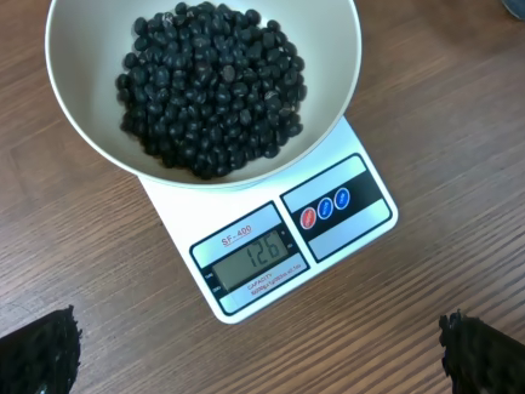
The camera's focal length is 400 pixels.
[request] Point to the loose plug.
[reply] Not in the image
